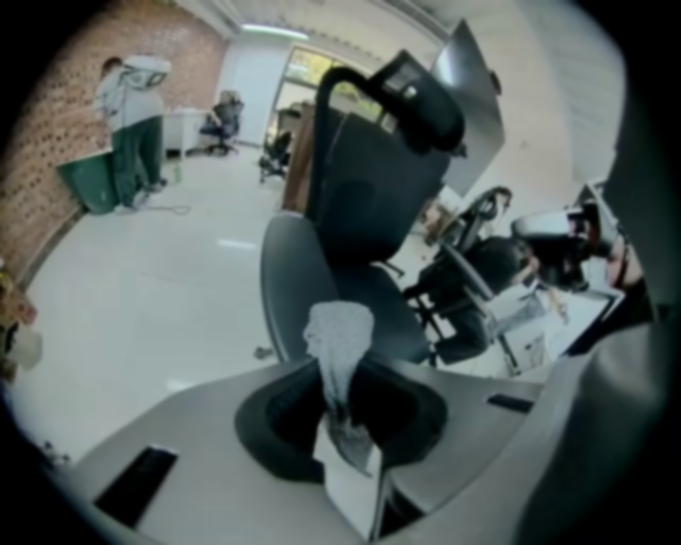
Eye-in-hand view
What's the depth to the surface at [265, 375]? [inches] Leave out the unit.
2.6
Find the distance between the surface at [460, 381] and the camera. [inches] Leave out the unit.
2.0
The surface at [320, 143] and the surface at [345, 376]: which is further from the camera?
surface at [320, 143]
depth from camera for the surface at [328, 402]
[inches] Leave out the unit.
3.5
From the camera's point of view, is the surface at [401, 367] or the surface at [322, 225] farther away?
surface at [322, 225]
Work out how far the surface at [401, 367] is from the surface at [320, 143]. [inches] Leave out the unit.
17.6
